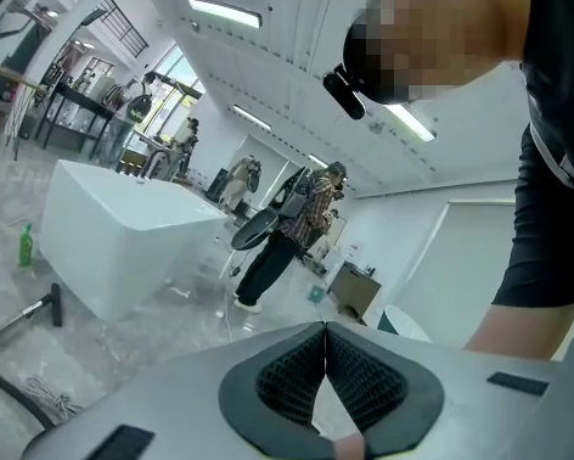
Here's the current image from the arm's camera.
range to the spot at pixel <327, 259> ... 479.8 cm
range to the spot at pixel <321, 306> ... 273.2 cm
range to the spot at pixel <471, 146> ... 152.3 cm
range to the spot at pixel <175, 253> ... 130.5 cm
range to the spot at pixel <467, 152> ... 164.5 cm
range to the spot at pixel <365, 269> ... 355.7 cm
